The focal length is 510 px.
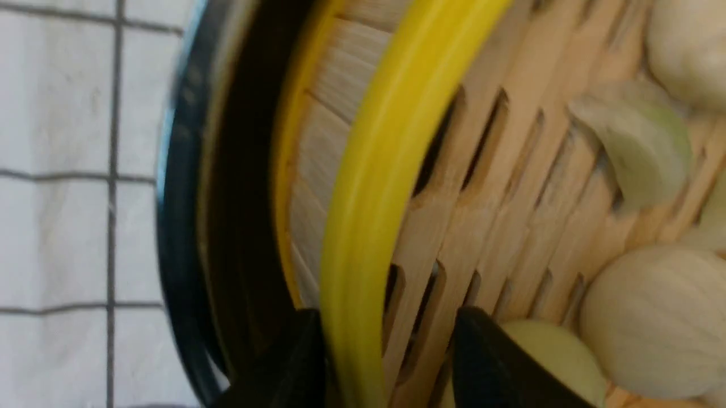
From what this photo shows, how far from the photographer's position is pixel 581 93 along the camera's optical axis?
0.119 meters

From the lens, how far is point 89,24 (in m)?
0.140

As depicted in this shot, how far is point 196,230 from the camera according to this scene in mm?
101

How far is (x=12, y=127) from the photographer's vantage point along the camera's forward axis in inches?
5.72

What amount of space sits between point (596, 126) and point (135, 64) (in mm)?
125

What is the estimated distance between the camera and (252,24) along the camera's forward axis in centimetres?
9.2

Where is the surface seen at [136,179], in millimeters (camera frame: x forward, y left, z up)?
(160, 74, 10)

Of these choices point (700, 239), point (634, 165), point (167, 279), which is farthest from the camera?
point (700, 239)

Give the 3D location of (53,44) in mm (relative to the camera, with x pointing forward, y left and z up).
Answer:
(140, 87, 46)

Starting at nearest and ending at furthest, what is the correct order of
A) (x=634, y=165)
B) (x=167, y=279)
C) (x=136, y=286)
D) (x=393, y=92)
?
(x=393, y=92), (x=167, y=279), (x=634, y=165), (x=136, y=286)

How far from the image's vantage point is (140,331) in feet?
0.596

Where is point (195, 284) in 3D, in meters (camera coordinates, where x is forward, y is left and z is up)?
(0.105, 0.036, -0.014)

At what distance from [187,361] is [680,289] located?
127 millimetres

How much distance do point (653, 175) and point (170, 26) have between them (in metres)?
0.135

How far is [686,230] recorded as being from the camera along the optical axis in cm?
15.2

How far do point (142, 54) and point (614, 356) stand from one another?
159 millimetres

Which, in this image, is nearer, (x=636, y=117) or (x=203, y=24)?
(x=203, y=24)

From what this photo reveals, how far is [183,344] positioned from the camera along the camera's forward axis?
110 mm

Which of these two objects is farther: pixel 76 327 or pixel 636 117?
pixel 76 327

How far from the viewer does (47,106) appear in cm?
14.5

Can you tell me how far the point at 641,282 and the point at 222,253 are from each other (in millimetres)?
111

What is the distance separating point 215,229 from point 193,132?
0.021 m
